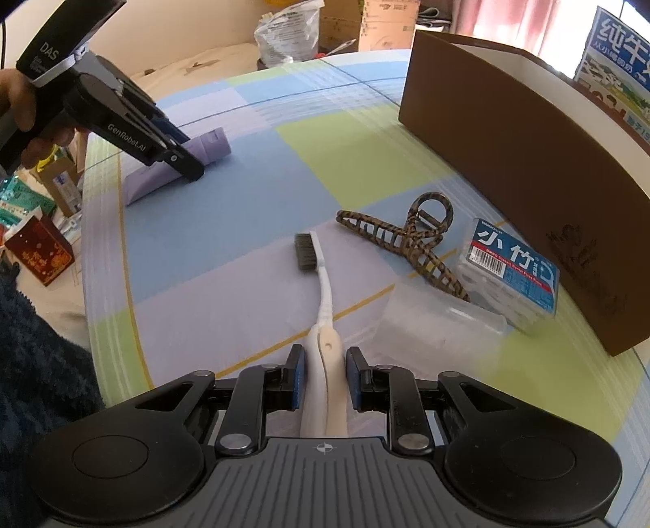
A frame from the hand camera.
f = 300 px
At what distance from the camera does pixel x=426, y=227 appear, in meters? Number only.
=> 0.218
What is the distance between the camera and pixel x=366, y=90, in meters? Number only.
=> 0.348
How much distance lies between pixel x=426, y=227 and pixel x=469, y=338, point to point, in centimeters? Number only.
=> 9.8
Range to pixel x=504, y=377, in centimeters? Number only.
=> 16.5
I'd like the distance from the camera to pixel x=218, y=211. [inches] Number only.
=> 8.7
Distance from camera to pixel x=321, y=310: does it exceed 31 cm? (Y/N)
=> N
